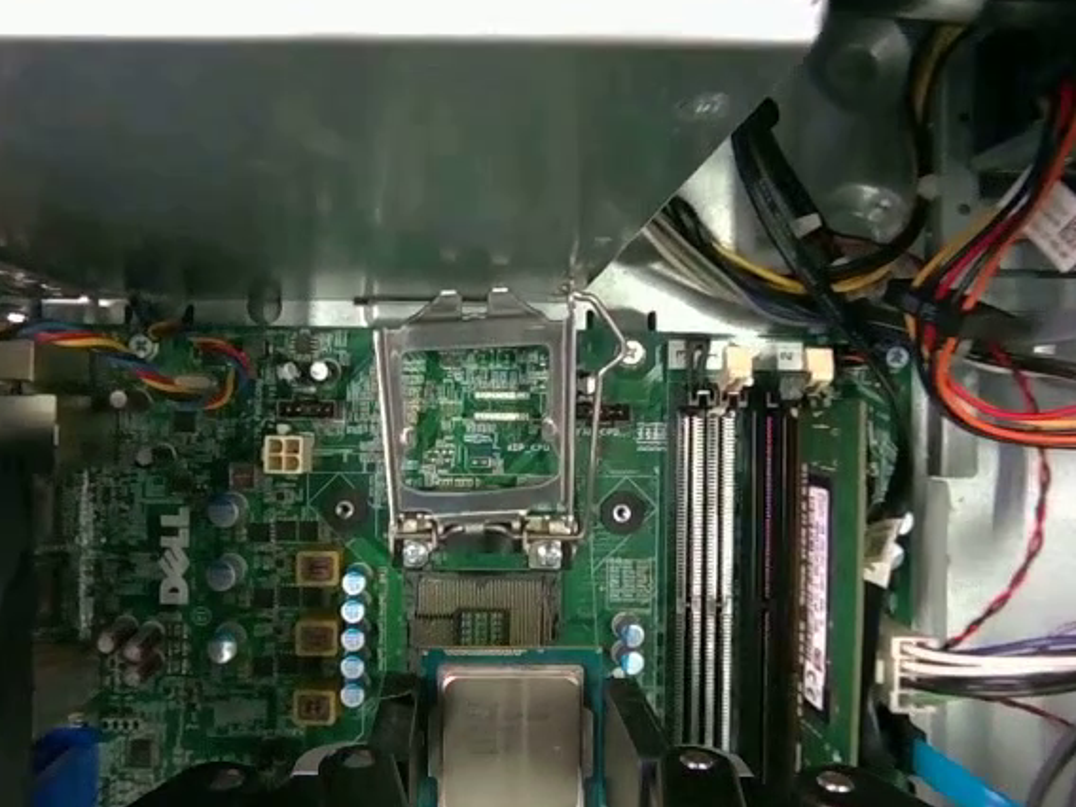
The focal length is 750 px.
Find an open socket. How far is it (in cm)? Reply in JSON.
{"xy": [474, 610], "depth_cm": 20.2}
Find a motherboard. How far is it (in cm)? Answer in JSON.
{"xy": [207, 493], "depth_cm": 20.4}
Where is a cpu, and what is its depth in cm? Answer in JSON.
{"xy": [512, 745], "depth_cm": 15.2}
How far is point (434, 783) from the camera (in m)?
0.150
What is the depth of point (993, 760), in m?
0.219
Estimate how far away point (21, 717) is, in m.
0.151
